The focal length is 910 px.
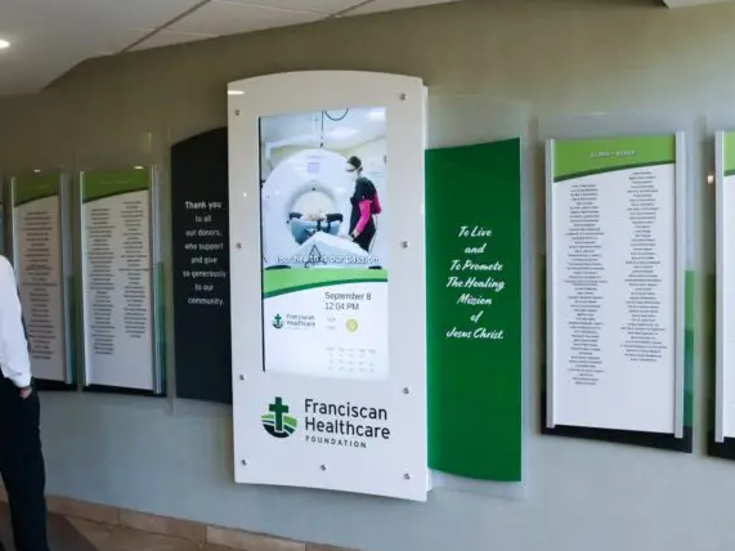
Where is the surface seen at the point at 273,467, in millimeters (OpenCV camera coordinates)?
(-435, 891, 4227)

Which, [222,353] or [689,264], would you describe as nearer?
[689,264]

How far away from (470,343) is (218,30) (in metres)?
1.84

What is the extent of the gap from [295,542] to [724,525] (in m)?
1.94

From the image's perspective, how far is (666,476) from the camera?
3400 millimetres

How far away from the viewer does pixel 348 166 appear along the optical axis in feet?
13.0

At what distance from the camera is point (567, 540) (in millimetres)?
3612

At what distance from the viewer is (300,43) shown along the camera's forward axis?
4148mm

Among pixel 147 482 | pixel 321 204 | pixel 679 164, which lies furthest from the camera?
pixel 147 482

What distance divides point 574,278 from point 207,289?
184 cm

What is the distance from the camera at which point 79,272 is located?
16.3 ft

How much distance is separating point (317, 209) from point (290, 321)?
524 mm

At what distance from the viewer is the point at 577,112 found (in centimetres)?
352

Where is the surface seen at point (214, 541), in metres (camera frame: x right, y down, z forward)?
(-0.76, 1.32, 4.53)

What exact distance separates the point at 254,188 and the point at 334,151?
44 centimetres

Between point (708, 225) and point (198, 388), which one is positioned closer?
point (708, 225)

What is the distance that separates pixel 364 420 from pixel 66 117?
95.9 inches

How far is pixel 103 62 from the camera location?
4.82 meters

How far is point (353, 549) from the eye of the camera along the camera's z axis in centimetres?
413

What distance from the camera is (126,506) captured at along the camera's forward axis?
4.85m

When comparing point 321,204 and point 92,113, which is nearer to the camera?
point 321,204

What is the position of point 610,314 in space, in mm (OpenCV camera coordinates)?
(920, 149, 3438)

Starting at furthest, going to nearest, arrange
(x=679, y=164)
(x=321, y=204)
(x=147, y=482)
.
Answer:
(x=147, y=482) → (x=321, y=204) → (x=679, y=164)
